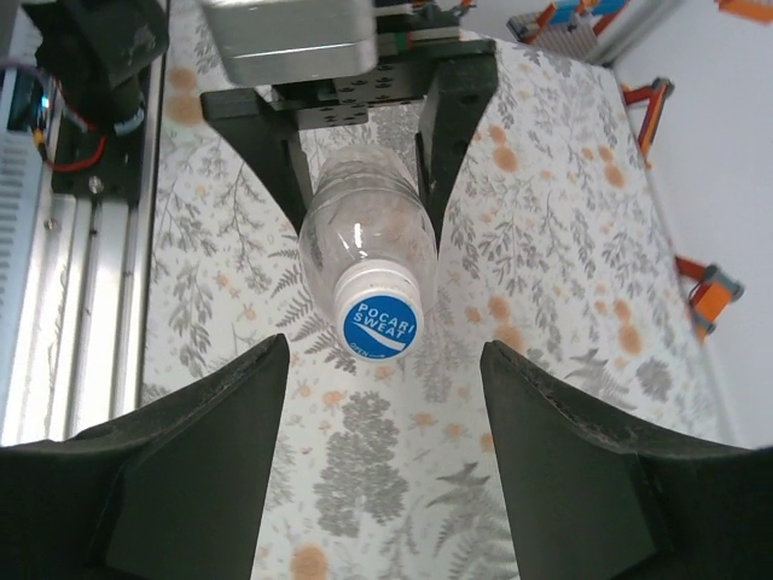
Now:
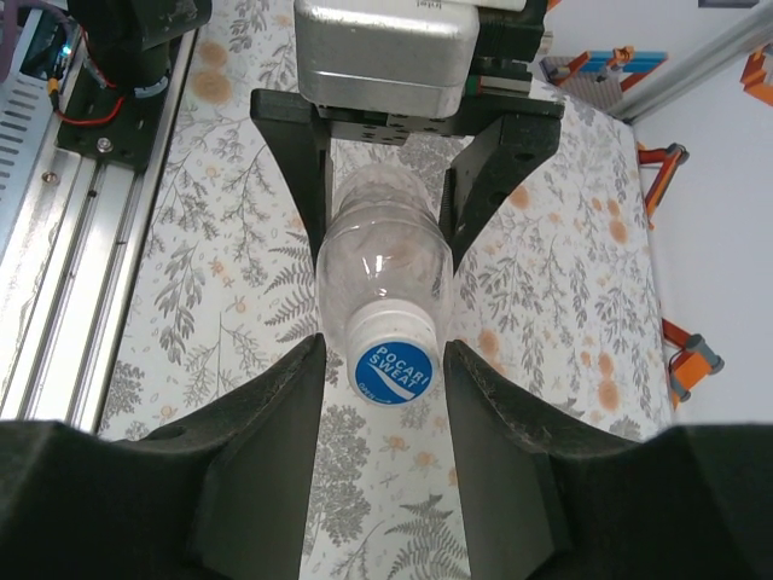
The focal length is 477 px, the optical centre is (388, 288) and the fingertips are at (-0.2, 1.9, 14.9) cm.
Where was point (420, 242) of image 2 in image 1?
[392, 204]
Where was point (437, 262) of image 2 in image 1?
[412, 220]
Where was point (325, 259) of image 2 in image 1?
[304, 239]
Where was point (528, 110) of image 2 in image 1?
[459, 53]
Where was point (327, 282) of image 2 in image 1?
[310, 260]
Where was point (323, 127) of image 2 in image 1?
[282, 119]
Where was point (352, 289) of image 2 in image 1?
[330, 259]
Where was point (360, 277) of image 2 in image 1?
[337, 246]
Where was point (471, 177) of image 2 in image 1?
[430, 133]
